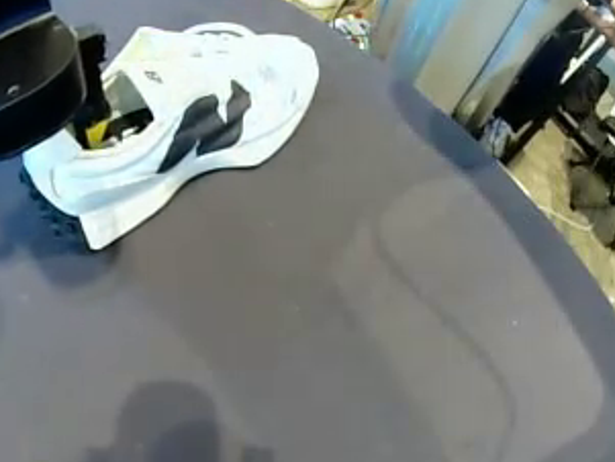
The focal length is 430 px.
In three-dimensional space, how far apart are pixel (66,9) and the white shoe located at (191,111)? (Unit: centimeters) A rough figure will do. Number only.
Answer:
35
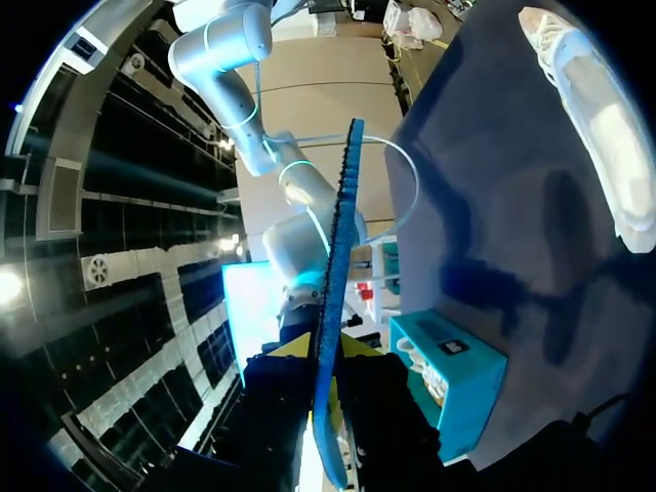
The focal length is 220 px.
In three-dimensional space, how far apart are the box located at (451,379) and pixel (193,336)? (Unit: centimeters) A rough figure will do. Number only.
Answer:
574
